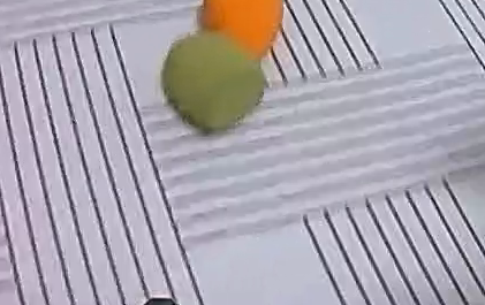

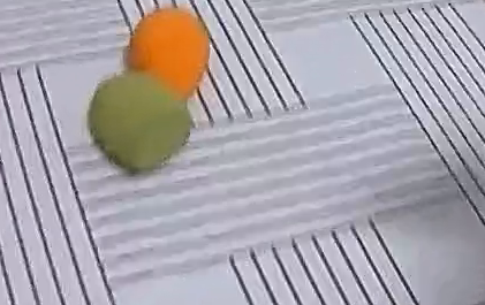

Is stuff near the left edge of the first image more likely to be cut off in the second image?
Yes
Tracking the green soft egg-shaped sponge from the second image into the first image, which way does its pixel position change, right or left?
Right
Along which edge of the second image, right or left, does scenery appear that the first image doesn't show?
Right
